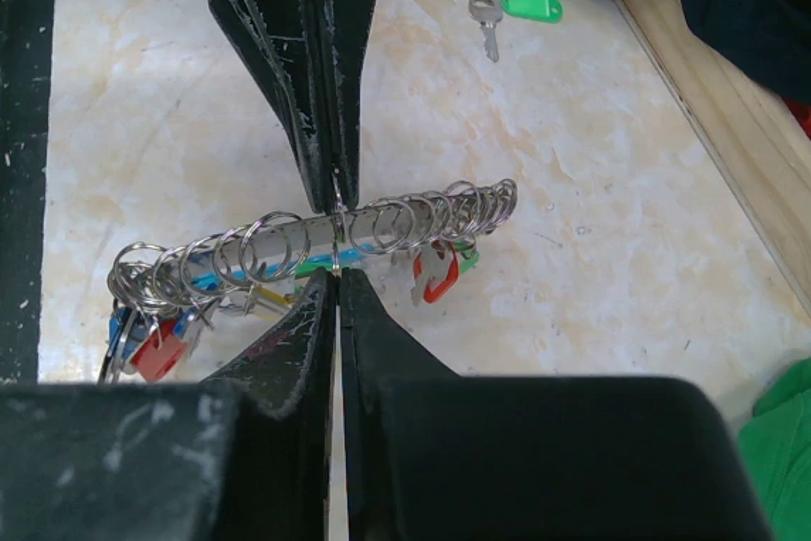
If the gripper stays put, must the green cloth located at x=774, y=440 move to the right to align with it?
(1) Yes
(2) No
2
which way does the green cloth located at x=774, y=440 need to move to get to the green-tagged key? left or right?
(1) left
(2) right
1
With respect to the picture, does the green cloth located at x=774, y=440 head down or up to reach the green-tagged key?
(1) down
(2) up
2
